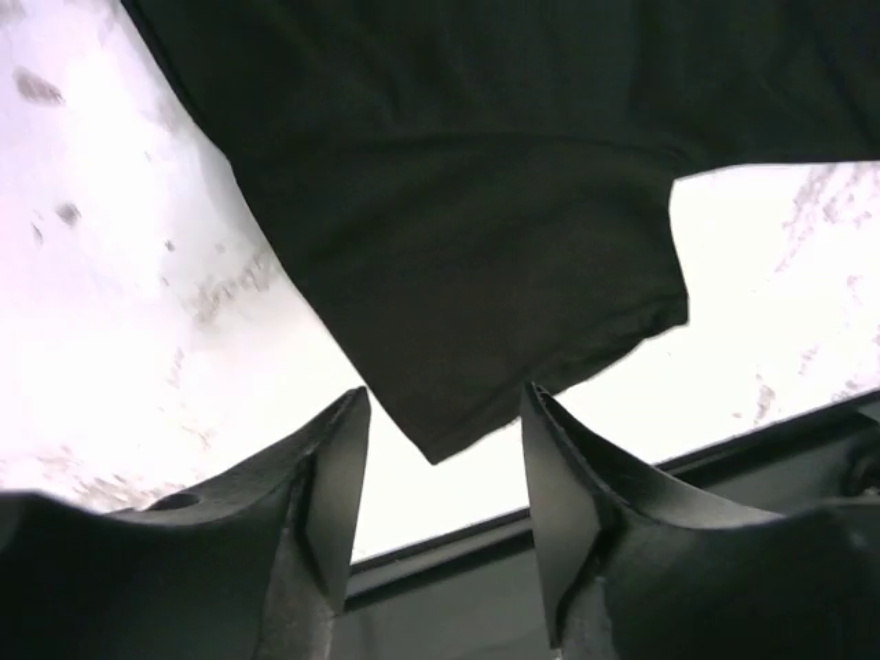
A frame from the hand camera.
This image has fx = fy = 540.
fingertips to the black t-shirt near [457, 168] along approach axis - 3.4 inches
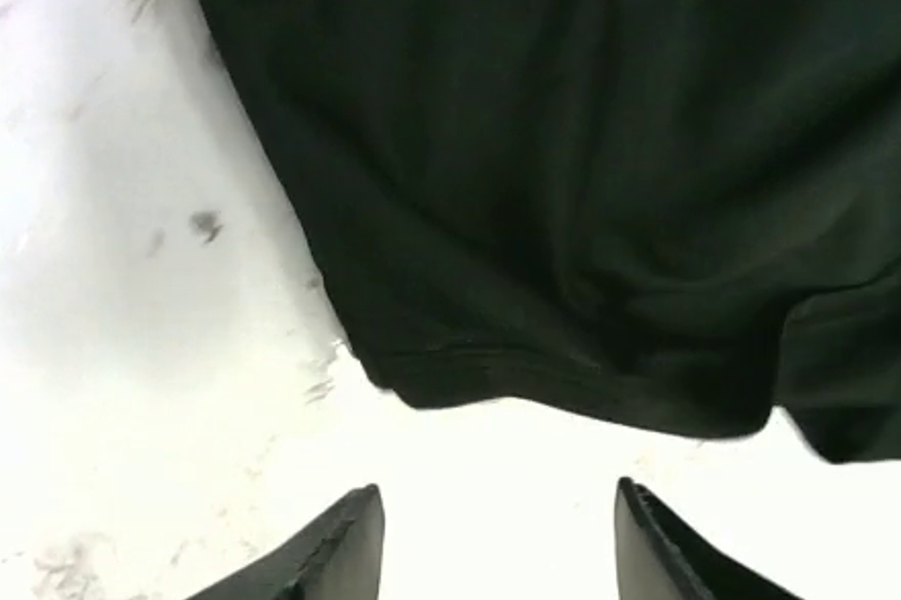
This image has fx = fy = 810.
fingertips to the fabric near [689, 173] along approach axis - 3.7 inches
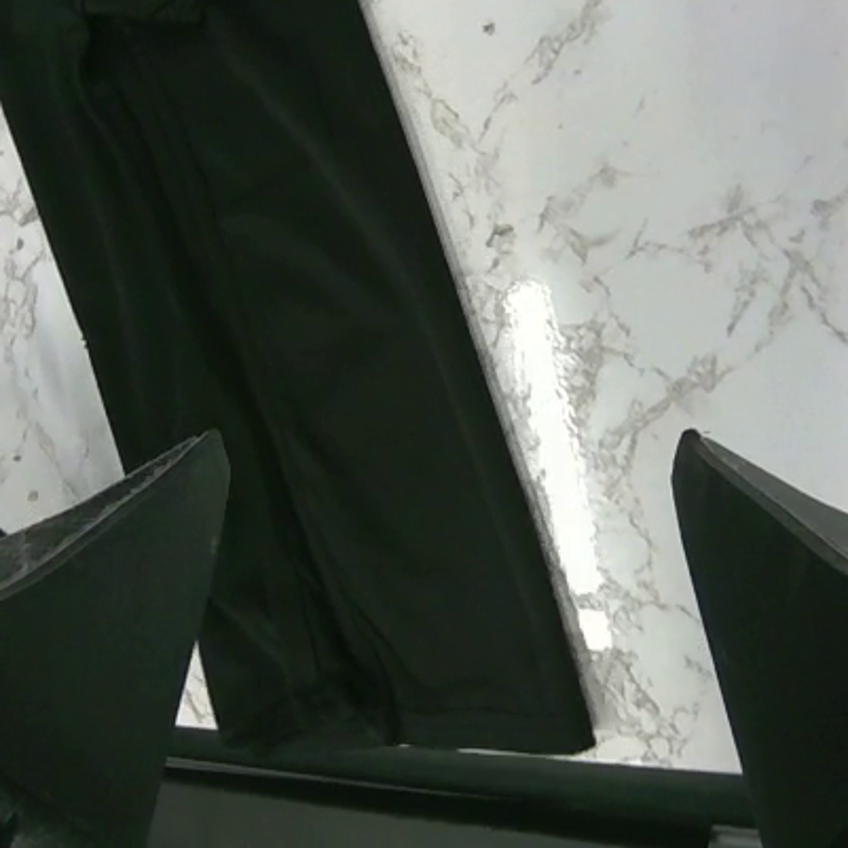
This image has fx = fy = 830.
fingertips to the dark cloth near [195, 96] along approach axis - 10.3 inches
